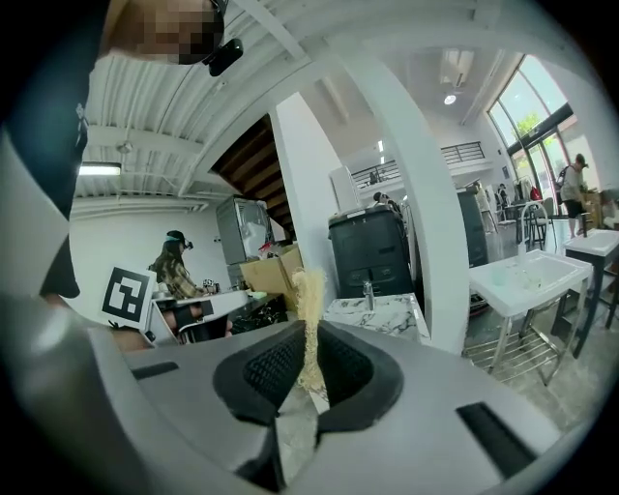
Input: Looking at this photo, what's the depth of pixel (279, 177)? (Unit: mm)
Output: It's about 2233 millimetres away.
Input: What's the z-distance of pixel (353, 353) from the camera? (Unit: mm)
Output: Approximately 67 millimetres.
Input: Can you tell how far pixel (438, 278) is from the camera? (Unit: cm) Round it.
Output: I'd say 58 centimetres.
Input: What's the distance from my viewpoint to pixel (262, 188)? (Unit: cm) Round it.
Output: It's 242 centimetres away.
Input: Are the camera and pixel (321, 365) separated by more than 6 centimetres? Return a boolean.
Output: true
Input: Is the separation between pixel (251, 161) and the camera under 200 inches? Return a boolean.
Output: true
